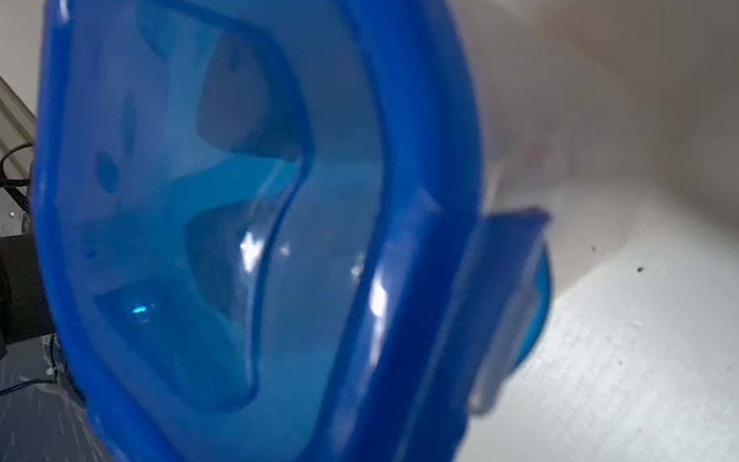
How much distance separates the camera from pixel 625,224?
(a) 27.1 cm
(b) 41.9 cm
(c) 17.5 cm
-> (c)
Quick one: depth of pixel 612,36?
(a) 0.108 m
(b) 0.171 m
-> (b)
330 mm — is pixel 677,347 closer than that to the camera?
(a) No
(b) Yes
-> (b)
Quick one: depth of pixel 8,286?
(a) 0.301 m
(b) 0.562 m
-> (a)
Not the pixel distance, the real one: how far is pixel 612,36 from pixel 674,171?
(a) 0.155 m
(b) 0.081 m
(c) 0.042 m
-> (c)
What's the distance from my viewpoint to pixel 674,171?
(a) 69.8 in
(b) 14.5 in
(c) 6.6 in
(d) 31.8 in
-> (c)
